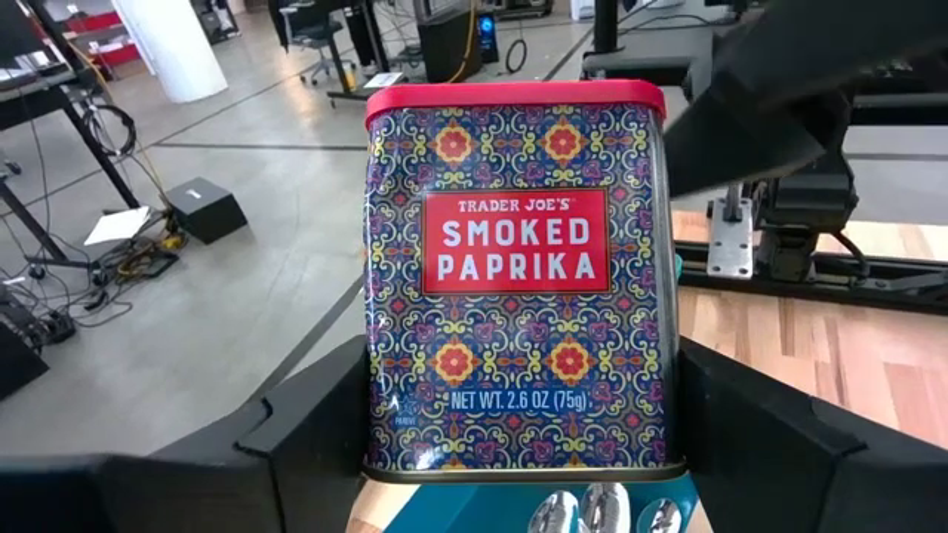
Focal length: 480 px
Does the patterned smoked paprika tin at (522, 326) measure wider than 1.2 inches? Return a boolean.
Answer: true
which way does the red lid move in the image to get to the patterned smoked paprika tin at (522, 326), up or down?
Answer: down
